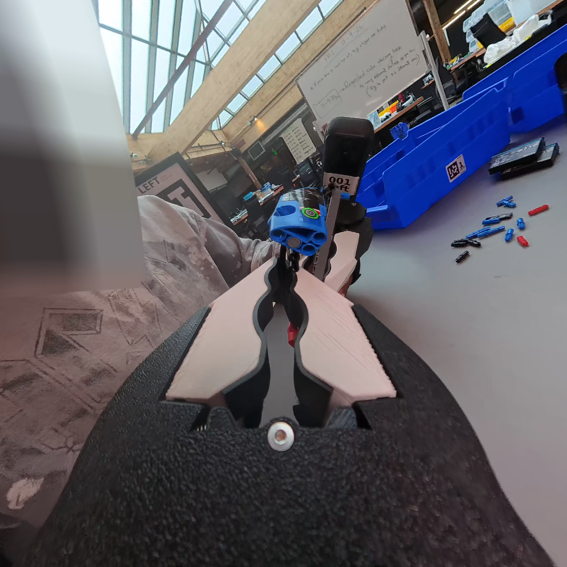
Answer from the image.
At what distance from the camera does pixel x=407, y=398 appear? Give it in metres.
About 0.063m from the camera.
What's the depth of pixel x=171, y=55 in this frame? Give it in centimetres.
Somewhere near 494.6cm.
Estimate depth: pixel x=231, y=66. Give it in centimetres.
It's about 467.3cm away.
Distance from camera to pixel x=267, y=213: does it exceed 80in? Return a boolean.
true
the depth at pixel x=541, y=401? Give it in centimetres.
It's roughly 13.2cm from the lens.
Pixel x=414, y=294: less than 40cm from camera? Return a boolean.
true
